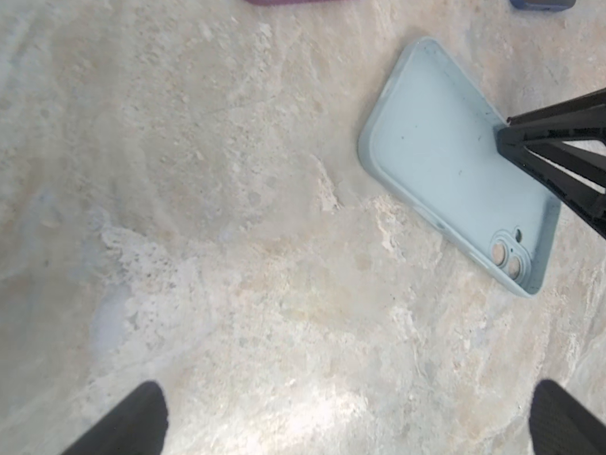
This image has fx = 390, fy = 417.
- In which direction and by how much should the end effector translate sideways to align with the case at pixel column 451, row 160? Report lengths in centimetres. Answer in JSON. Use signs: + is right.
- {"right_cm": 5.9}
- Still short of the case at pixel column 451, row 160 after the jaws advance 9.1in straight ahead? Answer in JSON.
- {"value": false}
